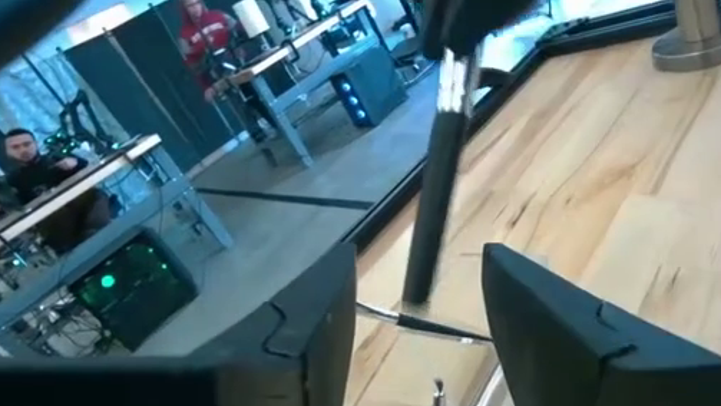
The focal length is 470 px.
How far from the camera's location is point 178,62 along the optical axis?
13.434 feet

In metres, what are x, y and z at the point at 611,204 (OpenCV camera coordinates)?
(0.200, 0.001, 0.361)

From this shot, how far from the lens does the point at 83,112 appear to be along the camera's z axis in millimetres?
3624

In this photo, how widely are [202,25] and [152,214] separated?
1.614 m

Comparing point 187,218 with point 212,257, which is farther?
point 187,218

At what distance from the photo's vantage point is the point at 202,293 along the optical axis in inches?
109.79

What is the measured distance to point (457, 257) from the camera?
404 mm

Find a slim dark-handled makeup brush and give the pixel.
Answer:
[430,195]

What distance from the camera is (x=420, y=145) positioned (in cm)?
295.3

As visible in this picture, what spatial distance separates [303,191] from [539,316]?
329.3cm

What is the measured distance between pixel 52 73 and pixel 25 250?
1735mm

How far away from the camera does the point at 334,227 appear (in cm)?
262.9

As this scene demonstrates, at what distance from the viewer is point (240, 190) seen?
13.680 feet

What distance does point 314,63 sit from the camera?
12.373 ft

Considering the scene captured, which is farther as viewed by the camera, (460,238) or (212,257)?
(212,257)

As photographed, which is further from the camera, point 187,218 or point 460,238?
point 187,218

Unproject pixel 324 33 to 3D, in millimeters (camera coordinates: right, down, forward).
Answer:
(-290, -1382, 3752)

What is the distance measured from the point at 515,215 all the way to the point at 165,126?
413.3 cm
